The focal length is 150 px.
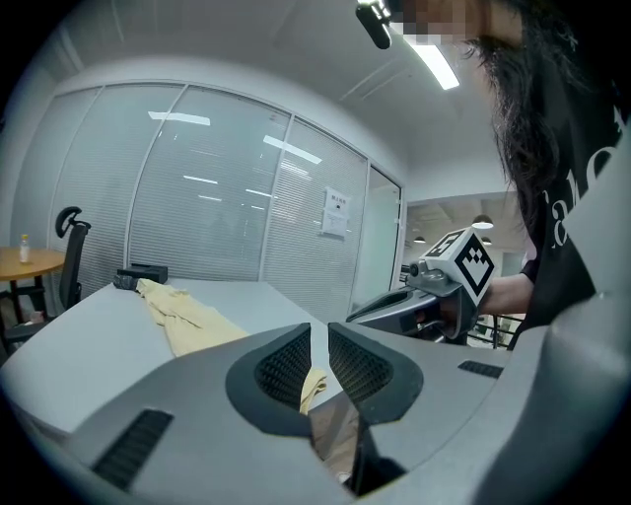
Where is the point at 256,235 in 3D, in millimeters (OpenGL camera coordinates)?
(-479, 136, -1141)

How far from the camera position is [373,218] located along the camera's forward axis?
1904mm

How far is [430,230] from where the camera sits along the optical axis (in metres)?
2.643

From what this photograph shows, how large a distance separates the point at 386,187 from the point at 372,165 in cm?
46.3

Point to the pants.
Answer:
[181,320]

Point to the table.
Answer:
[89,346]

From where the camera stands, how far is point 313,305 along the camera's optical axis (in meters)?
1.476

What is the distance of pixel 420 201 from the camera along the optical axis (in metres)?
2.122

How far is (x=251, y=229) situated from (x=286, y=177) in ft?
1.815

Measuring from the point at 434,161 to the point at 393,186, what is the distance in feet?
3.020

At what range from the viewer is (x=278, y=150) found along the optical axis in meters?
1.158

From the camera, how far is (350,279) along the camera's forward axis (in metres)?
1.717

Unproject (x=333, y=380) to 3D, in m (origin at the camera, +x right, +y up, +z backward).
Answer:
(0.044, -0.332, -0.314)

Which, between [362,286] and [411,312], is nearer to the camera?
[411,312]

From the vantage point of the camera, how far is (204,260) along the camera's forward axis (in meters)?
0.951

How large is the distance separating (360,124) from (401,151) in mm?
1091

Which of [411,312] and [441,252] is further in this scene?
[441,252]

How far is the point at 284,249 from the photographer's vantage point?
1275mm

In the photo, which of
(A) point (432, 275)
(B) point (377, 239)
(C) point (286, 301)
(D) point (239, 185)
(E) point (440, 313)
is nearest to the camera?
(E) point (440, 313)
